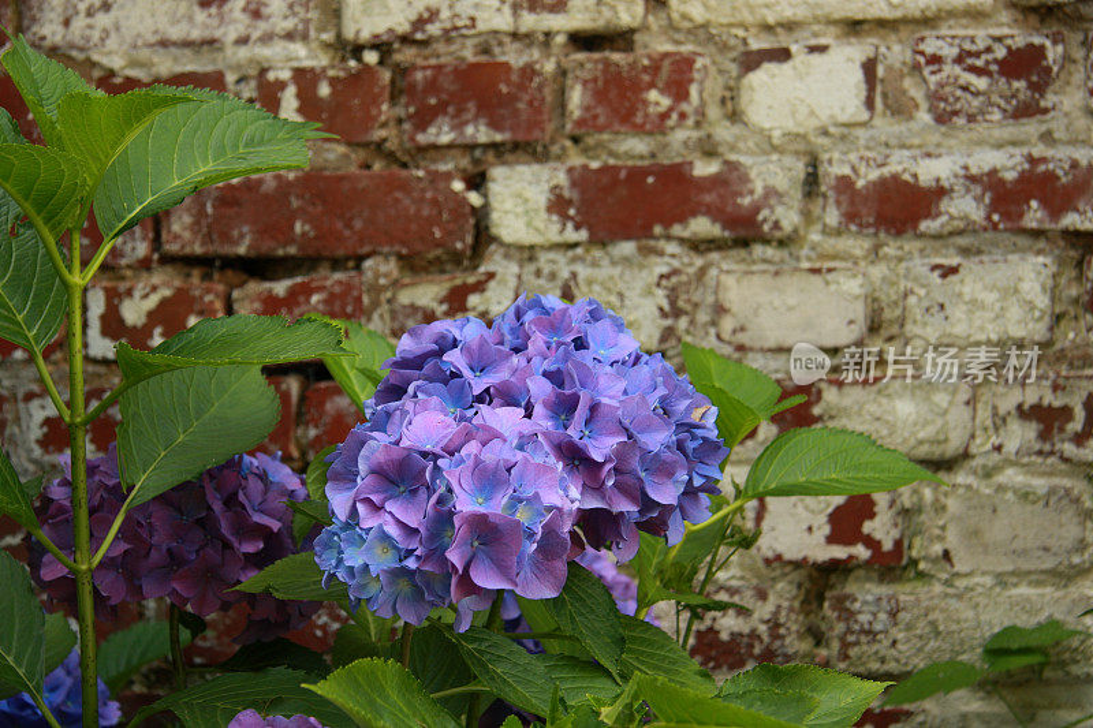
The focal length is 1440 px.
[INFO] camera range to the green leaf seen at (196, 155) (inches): 27
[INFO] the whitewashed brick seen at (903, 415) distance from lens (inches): 39
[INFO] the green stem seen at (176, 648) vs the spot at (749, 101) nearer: green stem seen at (176, 648)
